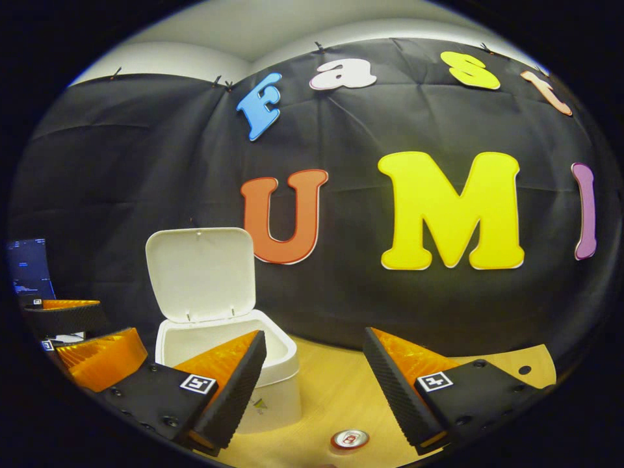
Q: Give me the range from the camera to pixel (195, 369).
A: 3.0 in
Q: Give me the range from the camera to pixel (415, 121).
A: 17.6 in
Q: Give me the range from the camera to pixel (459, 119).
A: 14.9 in
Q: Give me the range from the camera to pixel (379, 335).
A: 5.0 in
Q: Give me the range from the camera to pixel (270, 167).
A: 26.7 in
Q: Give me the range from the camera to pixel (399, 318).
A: 18.9 in
